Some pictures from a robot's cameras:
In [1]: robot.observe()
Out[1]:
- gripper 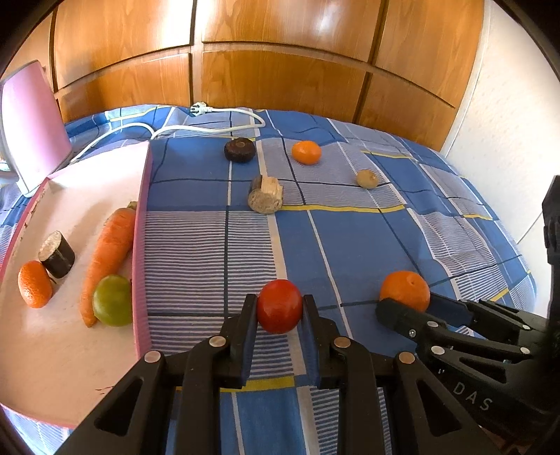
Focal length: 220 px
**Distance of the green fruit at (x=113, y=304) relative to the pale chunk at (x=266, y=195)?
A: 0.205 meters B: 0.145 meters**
B

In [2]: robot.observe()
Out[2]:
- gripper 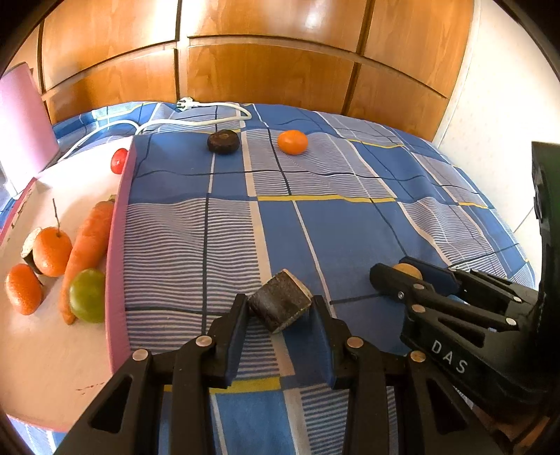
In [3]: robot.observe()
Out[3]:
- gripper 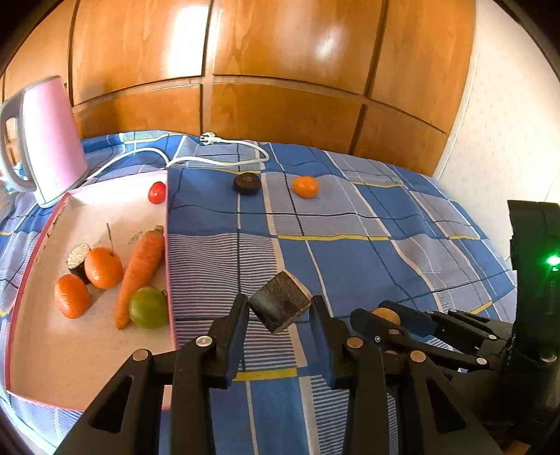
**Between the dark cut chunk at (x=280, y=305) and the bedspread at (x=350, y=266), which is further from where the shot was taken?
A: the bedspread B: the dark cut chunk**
A

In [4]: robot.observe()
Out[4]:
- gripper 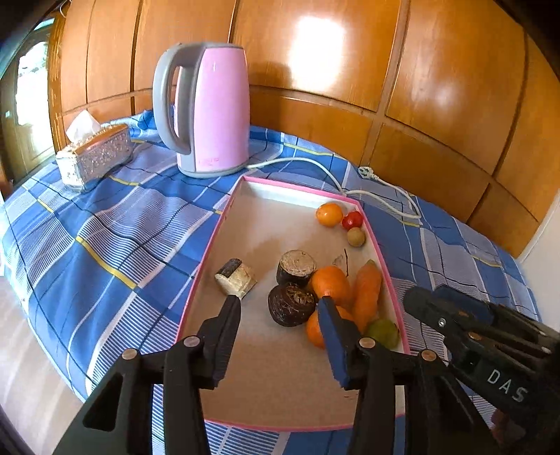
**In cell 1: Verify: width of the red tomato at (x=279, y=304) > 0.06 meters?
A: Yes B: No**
B

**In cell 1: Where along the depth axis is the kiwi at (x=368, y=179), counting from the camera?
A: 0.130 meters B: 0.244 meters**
B

